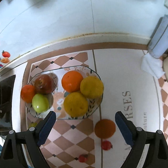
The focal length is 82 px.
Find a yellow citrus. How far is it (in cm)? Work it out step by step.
Pixel: (91, 87)
Endpoints: (79, 87), (104, 87)
Size in pixels = 104 - 79 = 25 px
True size: about 5.7 cm
Depth = focal length * true size / size in pixels = 82 * 5.7 / 25 = 18.7 cm
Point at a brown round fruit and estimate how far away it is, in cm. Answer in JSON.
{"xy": [104, 128], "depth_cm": 17.7}
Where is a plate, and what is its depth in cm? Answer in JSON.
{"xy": [96, 105], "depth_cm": 21.4}
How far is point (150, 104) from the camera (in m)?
0.212
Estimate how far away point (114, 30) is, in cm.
24.0
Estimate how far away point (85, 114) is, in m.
0.215
